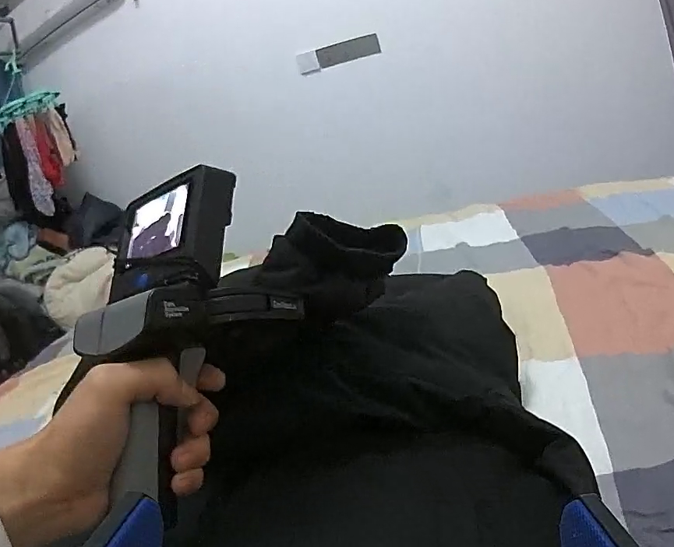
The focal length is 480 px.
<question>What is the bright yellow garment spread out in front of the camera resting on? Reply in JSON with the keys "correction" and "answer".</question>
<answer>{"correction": "the garment is black, not bright yellow", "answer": "a bed with a patchwork-patterned cover"}</answer>
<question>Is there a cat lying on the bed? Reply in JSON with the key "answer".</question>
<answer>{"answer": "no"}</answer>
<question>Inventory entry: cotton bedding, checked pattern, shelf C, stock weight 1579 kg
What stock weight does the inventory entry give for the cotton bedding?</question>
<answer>1579 kg</answer>
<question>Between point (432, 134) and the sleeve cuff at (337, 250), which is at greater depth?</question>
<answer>Point (432, 134).</answer>
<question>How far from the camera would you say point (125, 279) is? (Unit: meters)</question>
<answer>Approx. 0.27 meters.</answer>
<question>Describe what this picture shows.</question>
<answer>A hand grips a handheld device with a small screen above a black garment laid on a bed with a multicoloured checked cover, with clothes hanging and piled at the left by a pale wall.</answer>
